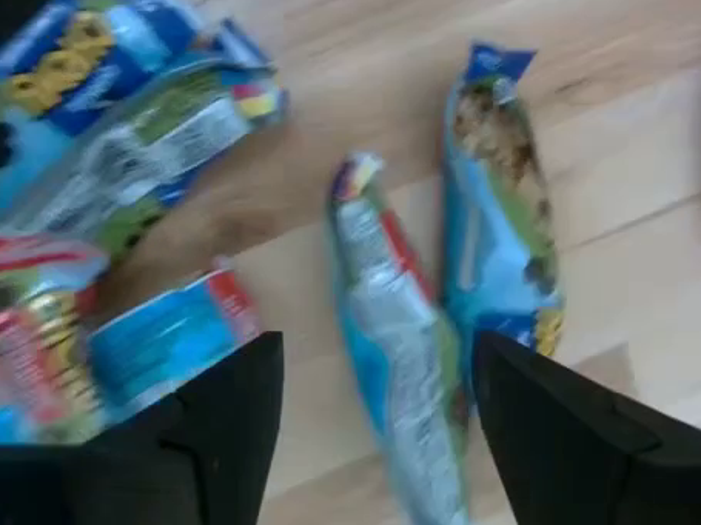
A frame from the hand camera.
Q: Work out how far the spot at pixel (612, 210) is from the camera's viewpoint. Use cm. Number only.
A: 19.3
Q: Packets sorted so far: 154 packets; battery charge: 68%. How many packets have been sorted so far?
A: So far, 154 packets have been sorted.
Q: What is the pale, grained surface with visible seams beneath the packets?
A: A wooden surface
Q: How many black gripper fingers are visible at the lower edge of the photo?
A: Two fingers
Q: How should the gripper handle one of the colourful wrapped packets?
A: Grasp it gently around the middle so that the contents are not crushed.
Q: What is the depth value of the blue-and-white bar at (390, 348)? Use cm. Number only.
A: 14.8
